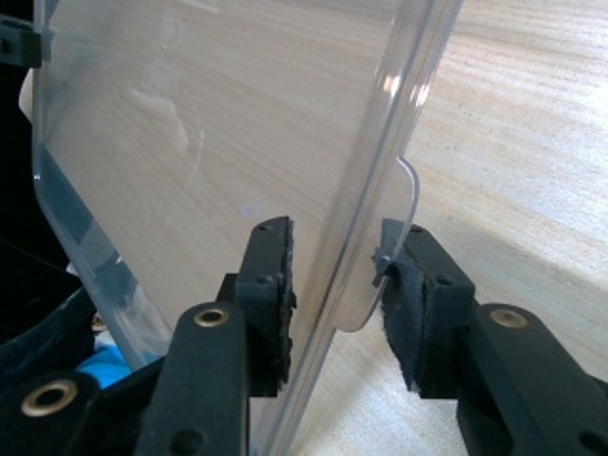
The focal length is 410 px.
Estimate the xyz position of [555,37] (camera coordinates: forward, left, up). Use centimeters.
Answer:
(11.2, -6.8, 5.2)

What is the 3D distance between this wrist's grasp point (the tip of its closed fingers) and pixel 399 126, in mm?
38

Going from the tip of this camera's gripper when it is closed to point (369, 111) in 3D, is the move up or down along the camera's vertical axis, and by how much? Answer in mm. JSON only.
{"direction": "up", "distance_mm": 40}

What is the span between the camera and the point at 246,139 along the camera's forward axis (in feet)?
0.549

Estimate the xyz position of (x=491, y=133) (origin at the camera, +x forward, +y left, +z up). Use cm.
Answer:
(11.6, -5.3, 2.6)

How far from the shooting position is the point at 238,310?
0.070m

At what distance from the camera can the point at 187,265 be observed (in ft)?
0.569

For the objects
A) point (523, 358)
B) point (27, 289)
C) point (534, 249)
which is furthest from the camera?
point (27, 289)

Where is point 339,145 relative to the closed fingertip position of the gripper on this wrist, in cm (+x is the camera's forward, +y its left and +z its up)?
(1.3, -0.2, 3.1)

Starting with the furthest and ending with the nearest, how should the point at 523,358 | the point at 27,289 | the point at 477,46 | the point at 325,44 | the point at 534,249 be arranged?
the point at 27,289 > the point at 325,44 > the point at 477,46 > the point at 534,249 > the point at 523,358

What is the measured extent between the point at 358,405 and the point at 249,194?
0.083 m

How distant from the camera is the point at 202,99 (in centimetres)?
19.2

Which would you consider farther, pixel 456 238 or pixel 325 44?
pixel 325 44

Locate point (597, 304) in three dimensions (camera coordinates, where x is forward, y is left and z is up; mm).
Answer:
(93, -66, -17)

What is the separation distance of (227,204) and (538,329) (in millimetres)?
124

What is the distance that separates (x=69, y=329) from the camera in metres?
0.274

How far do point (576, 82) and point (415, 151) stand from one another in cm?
4.4

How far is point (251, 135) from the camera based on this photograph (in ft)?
0.545

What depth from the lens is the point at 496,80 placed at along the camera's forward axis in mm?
118

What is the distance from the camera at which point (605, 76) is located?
0.336ft

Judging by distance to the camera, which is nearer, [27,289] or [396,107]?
[396,107]

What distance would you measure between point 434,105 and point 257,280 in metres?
0.075

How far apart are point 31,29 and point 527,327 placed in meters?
0.345

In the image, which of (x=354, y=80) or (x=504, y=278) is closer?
(x=504, y=278)

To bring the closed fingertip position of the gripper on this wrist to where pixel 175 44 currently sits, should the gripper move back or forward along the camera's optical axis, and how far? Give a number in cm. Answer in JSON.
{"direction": "forward", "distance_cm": 10.4}

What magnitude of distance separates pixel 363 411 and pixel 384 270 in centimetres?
5.1

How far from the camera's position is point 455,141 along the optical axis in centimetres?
12.1
